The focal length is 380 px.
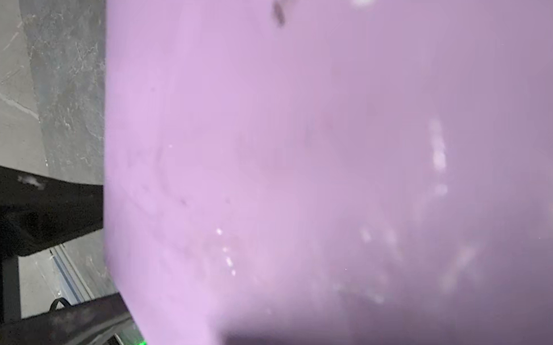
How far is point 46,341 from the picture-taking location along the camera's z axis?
124 millimetres

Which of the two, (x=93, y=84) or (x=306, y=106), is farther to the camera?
(x=93, y=84)

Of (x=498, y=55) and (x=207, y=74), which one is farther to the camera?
(x=207, y=74)

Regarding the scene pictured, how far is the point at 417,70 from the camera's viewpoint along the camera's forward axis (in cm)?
4.5

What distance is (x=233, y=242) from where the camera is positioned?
0.256 feet

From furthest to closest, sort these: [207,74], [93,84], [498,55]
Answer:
[93,84]
[207,74]
[498,55]

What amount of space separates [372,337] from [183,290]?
0.177 feet

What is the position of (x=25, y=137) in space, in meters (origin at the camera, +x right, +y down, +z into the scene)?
(-0.407, -0.054, 0.563)

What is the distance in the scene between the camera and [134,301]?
0.410 feet

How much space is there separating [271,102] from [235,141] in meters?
0.012

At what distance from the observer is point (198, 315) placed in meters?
0.097

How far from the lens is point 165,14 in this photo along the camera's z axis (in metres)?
0.066

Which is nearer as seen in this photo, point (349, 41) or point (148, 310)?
point (349, 41)

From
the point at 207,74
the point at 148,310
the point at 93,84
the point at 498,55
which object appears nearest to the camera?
the point at 498,55

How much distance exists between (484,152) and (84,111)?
1.204 feet

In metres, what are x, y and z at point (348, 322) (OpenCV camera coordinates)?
(0.011, 0.023, 0.065)

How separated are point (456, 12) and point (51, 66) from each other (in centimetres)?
45.3

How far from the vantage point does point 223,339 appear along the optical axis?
0.303 feet

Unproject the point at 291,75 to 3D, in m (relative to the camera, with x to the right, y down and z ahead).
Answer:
(0.002, -0.013, 0.053)

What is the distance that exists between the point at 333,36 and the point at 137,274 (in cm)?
9.9

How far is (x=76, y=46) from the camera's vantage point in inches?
12.51

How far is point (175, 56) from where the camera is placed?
0.068m

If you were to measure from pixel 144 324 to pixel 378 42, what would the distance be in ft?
0.370
